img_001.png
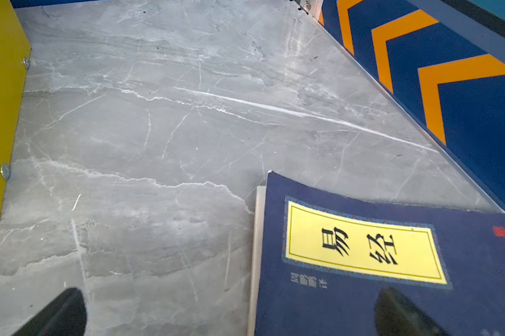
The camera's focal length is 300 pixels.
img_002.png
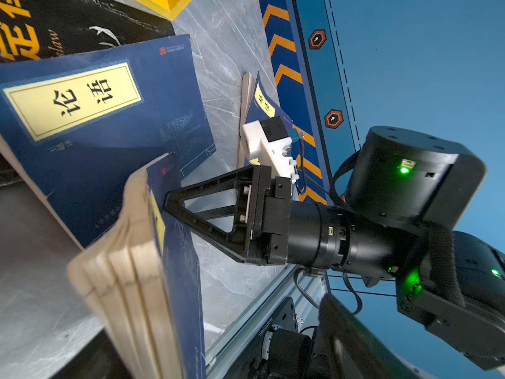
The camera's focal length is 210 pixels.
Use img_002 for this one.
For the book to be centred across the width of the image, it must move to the right.
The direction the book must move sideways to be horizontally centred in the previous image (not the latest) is left.
